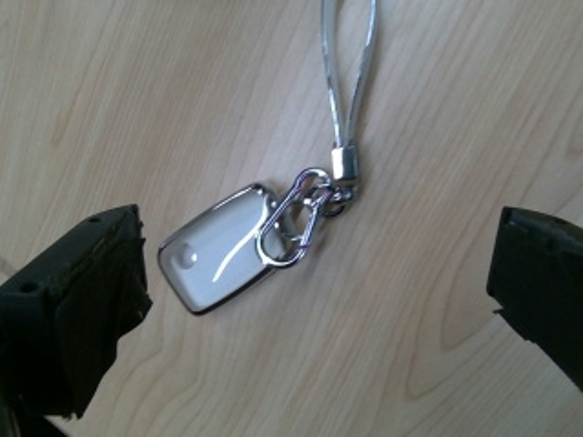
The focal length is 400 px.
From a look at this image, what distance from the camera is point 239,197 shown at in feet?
0.574

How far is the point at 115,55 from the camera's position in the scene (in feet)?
0.645

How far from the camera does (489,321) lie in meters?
0.161

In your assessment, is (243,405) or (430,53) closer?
(430,53)

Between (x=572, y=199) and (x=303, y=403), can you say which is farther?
(x=303, y=403)

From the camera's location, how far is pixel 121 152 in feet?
0.665

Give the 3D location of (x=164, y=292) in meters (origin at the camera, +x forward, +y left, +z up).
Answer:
(0.206, 0.067, -0.039)

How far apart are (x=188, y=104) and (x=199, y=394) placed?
149 mm

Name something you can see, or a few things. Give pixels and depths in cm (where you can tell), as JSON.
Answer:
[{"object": "silver carabiner", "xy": [297, 223], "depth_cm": 17.7}, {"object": "small glossy key fob", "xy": [221, 246], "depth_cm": 17.8}, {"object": "looped cord", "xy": [350, 75]}]

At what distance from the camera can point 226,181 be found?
7.38 inches

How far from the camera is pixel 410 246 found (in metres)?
0.167

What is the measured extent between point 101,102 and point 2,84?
71 mm

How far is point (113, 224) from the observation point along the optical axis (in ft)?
0.268

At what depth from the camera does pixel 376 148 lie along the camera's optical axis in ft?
0.544

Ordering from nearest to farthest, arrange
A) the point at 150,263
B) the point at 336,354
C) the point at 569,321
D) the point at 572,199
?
the point at 569,321 → the point at 572,199 → the point at 336,354 → the point at 150,263

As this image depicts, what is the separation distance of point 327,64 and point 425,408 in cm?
15.3

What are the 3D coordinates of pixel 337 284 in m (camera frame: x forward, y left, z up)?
(0.178, -0.021, -0.030)

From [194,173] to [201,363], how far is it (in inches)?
3.87
